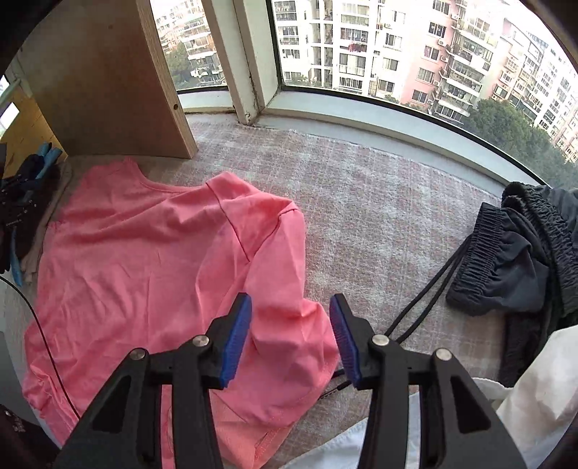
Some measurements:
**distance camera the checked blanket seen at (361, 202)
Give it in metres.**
Around 0.183 meters

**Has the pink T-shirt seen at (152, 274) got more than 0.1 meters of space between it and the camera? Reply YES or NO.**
YES

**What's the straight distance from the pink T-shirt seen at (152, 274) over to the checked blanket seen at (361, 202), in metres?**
Around 0.199 meters

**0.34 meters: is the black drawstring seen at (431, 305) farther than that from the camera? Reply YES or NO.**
NO

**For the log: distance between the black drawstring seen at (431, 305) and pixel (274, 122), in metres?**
Around 0.248 meters

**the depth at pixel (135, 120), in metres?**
Around 0.210 meters

